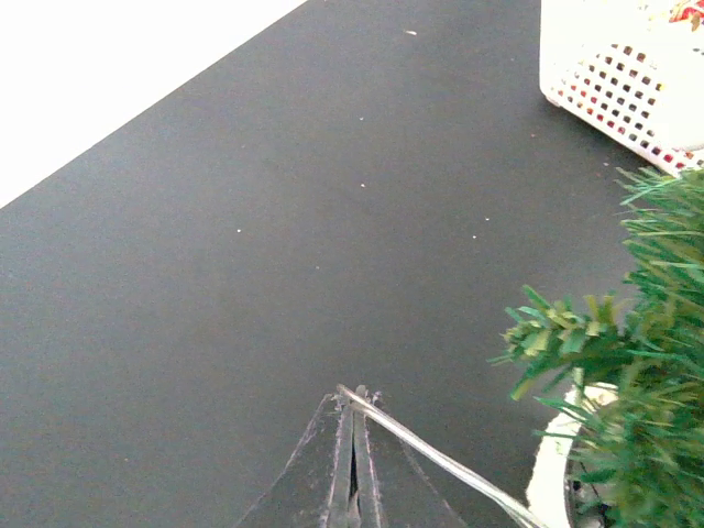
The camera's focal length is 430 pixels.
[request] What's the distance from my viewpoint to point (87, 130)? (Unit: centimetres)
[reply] 38.5 cm
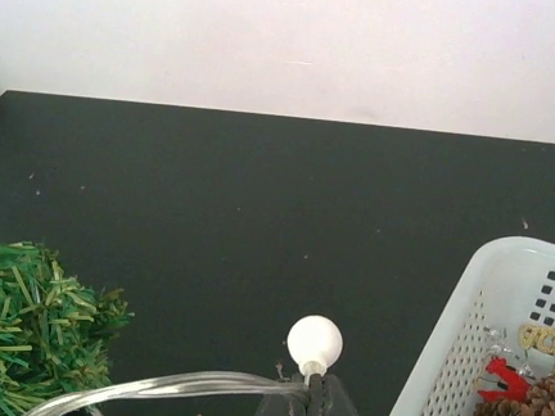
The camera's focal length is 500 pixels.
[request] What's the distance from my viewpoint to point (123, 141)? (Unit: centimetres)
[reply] 69.5 cm
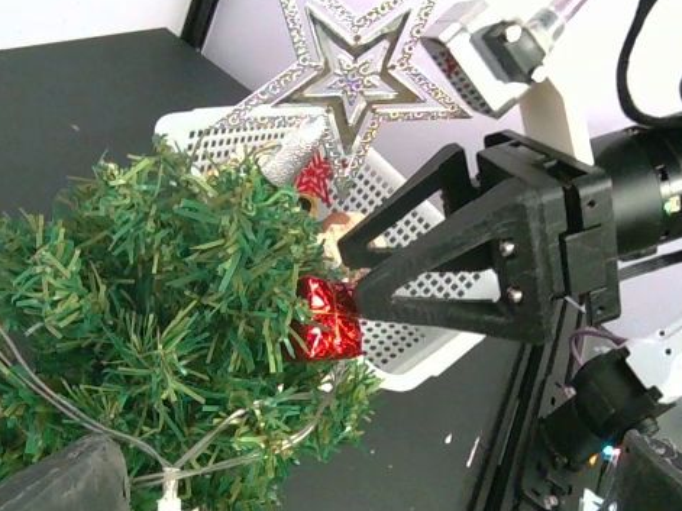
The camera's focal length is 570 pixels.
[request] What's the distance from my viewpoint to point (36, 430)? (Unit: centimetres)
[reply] 20.9 cm
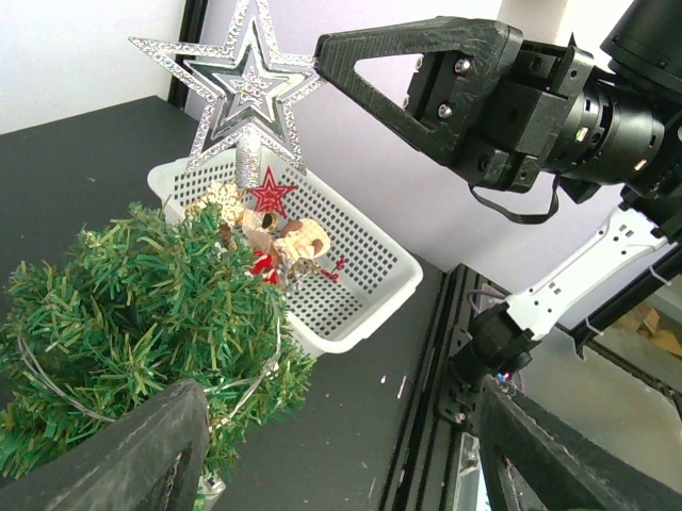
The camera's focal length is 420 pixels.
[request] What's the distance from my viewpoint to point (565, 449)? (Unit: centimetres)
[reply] 6.1 cm
